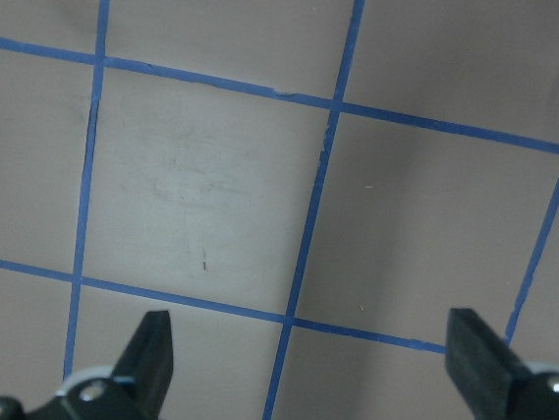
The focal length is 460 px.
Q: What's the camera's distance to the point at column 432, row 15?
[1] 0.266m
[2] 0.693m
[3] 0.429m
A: 3
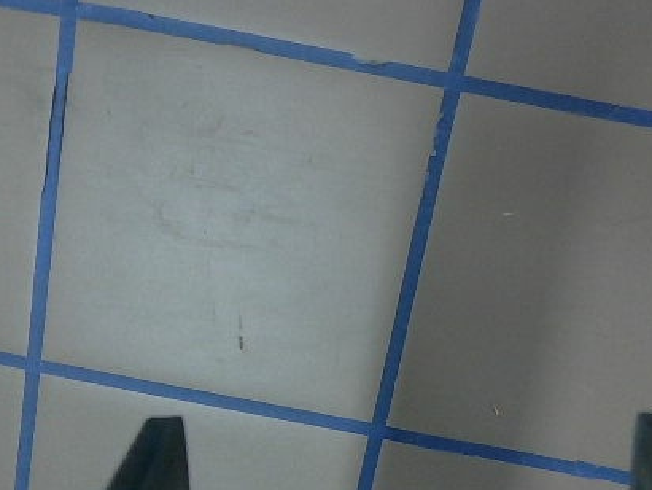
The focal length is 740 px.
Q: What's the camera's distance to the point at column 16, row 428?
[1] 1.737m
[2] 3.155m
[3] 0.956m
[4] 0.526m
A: 4
